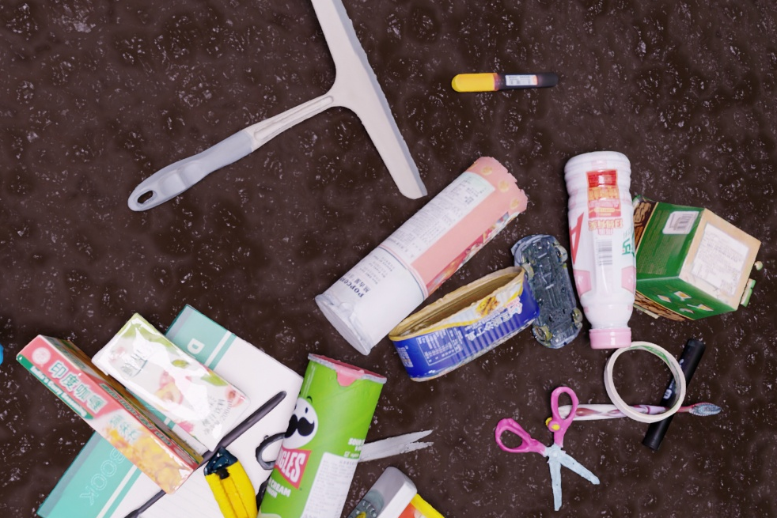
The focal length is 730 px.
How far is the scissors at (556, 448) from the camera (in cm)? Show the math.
Opposite edges: (503, 418), (557, 510)
Real size across the line of sight ≈ 11.0 cm
Size in pixels = √((557 - 503)² + (510 - 418)²) = 107 px
Depth = focal length × real size / size in pixels = 730 × 11.0 / 107 = 75.0 cm
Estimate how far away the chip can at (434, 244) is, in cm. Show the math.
Opposite edges: (337, 329), (510, 173)
Real size across the line of sight ≈ 22.1 cm
Size in pixels = √((510 - 337)² + (329 - 173)²) = 233 px
Depth = focal length × real size / size in pixels = 730 × 22.1 / 233 = 69.2 cm
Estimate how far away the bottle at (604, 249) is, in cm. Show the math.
Opposite edges: (595, 151), (608, 348)
Real size across the line of sight ≈ 20.2 cm
Size in pixels = √((608 - 595)² + (348 - 151)²) = 197 px
Depth = focal length × real size / size in pixels = 730 × 20.2 / 197 = 74.9 cm
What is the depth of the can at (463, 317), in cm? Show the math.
Opposite edges: (398, 357), (531, 288)
Real size across the line of sight ≈ 14.4 cm
Size in pixels = √((531 - 398)² + (357 - 288)²) = 150 px
Depth = focal length × real size / size in pixels = 730 × 14.4 / 150 = 70.1 cm
